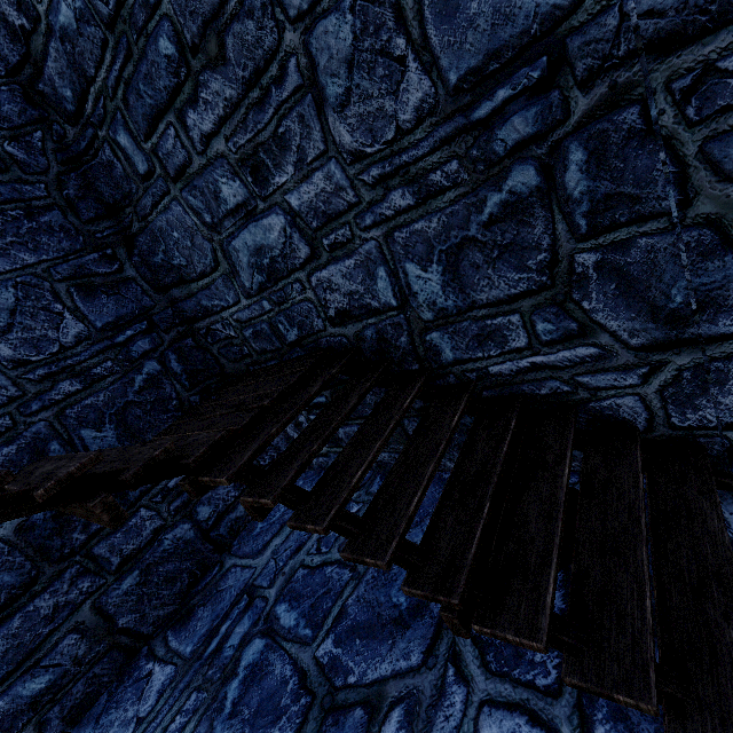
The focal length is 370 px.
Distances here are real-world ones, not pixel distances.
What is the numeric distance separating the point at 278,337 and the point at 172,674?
3.28 m

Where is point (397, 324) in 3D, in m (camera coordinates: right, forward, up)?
(0.27, 3.18, 0.36)

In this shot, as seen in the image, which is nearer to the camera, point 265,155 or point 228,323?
point 265,155

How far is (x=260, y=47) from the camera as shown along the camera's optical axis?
2508 millimetres

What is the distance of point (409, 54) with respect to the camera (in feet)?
6.97

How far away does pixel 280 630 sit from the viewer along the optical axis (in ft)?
10.3

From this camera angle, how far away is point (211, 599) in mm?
3922

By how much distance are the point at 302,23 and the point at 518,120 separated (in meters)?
1.50

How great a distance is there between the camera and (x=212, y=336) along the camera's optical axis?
4.63 metres

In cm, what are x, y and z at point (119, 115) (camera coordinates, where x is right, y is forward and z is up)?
(-233, 346, 237)

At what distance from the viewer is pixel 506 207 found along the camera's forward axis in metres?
2.30

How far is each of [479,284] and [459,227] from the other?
0.43 metres

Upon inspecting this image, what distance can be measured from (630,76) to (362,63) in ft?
4.81

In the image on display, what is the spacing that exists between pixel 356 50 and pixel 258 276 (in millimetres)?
2067

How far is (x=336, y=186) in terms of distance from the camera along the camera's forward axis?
2.78 metres

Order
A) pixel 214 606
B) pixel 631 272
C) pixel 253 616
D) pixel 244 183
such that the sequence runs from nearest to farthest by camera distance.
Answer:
pixel 631 272 < pixel 244 183 < pixel 253 616 < pixel 214 606

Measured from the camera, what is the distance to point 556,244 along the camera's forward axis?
7.46 ft

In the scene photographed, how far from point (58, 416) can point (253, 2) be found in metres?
3.86

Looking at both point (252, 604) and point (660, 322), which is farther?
point (252, 604)

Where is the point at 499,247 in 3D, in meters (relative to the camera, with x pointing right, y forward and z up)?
(0.89, 2.44, 0.79)

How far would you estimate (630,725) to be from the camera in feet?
5.68

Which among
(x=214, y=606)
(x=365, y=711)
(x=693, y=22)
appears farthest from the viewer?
(x=214, y=606)

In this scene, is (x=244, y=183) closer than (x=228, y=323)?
Yes
